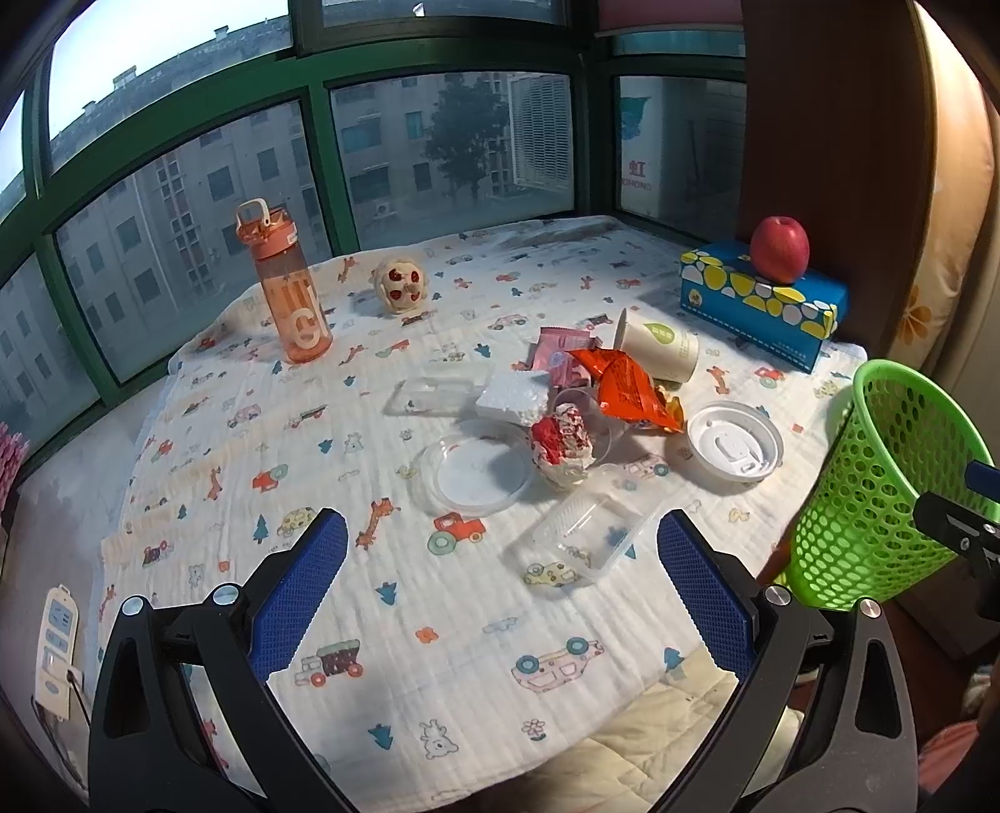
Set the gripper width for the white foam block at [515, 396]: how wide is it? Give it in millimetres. 65 mm
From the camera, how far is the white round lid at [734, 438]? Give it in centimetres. 30.9 cm
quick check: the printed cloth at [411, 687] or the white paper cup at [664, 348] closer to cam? The printed cloth
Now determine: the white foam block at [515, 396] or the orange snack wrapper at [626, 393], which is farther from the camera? The white foam block
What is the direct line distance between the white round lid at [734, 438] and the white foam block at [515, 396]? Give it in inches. 8.2 in
